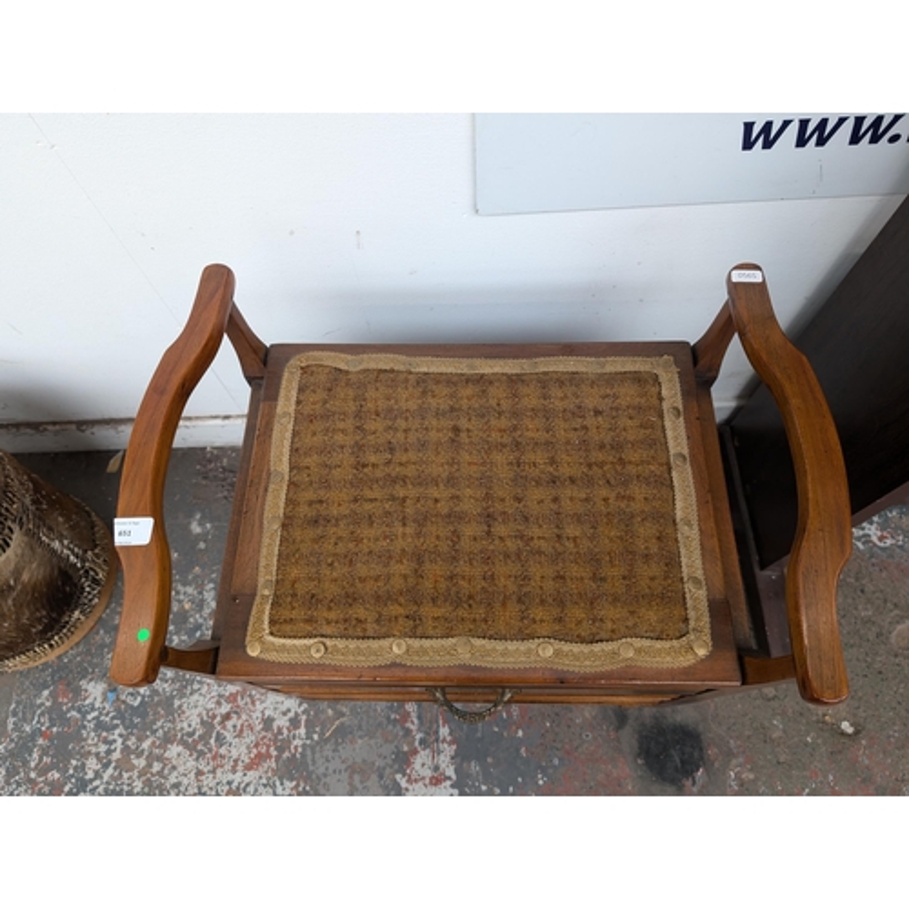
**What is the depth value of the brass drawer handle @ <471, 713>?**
around 91.8cm

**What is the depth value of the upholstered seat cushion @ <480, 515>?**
around 88.3cm

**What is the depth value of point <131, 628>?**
around 75.4cm

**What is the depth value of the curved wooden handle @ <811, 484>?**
around 76.2cm

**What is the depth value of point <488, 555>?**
around 86.4cm

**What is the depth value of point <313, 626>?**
around 84.3cm

